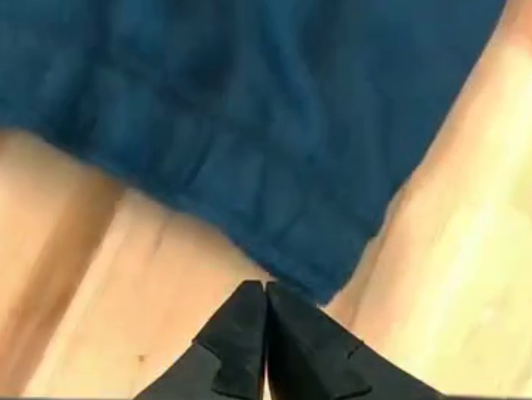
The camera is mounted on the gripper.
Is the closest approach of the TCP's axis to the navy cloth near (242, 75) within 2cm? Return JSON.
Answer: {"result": false}
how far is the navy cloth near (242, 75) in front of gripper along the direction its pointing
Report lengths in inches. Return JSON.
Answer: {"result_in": 3.2}
